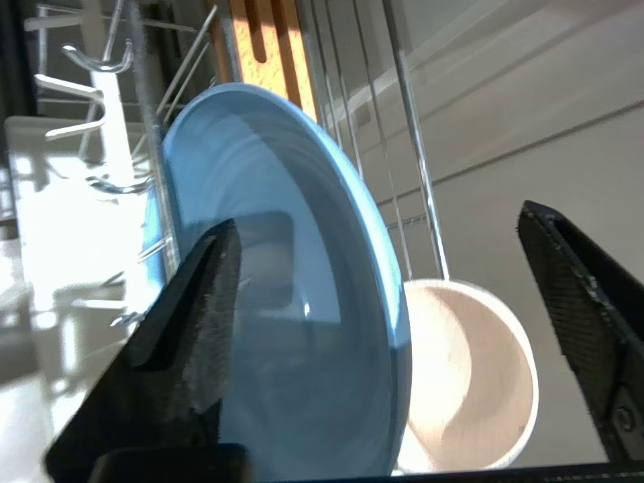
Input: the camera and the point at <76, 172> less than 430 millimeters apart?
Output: no
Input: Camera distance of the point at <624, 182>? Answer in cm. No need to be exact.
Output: 28 centimeters
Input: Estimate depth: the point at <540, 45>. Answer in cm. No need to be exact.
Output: 31 centimeters
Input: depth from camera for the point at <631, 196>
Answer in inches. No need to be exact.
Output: 11 inches
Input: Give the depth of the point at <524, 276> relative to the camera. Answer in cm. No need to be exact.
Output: 36 centimeters
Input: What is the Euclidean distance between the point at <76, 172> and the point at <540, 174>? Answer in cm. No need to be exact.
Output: 55 centimeters
